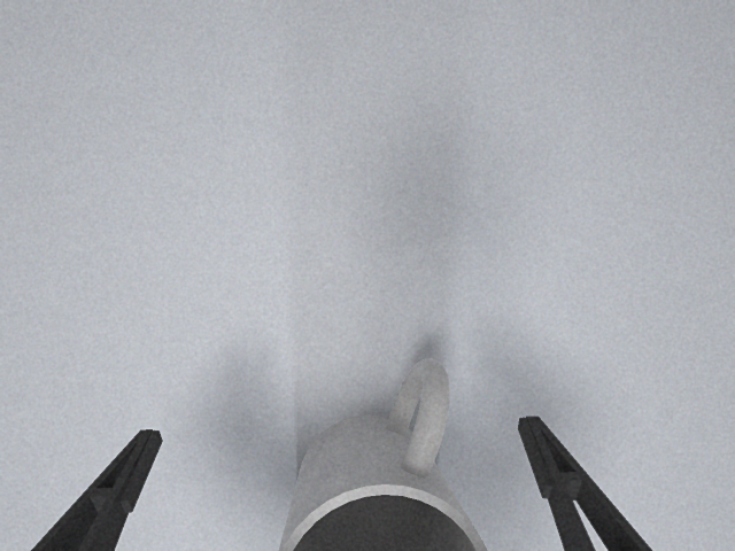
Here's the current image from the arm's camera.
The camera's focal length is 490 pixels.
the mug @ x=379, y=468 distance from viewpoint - 16.3 centimeters
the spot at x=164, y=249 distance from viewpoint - 24.6 centimeters
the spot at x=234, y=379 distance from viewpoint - 24.4 centimeters
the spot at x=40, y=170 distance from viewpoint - 24.6 centimeters
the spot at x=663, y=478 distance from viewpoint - 25.1 centimeters
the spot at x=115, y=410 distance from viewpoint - 24.0 centimeters
